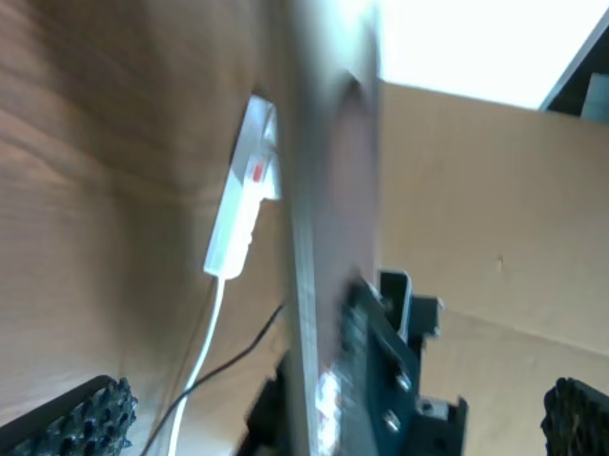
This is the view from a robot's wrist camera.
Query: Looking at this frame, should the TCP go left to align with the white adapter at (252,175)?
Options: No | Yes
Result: Yes
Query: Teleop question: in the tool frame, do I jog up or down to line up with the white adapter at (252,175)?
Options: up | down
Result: down
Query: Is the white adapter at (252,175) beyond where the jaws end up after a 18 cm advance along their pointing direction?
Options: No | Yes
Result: Yes
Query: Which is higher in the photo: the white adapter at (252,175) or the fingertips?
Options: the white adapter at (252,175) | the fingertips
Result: the white adapter at (252,175)
